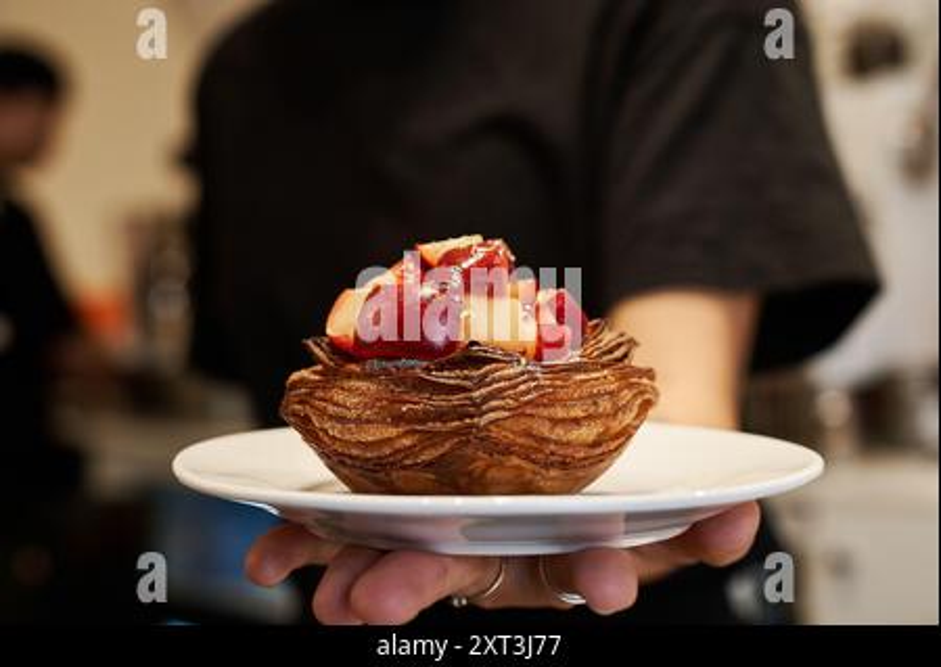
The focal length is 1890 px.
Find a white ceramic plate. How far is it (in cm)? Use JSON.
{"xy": [507, 523], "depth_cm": 49.9}
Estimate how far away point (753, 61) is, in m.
0.779
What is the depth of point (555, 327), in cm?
52.4
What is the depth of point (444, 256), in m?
0.514
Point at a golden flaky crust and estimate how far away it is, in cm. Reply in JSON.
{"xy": [473, 417], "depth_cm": 52.6}
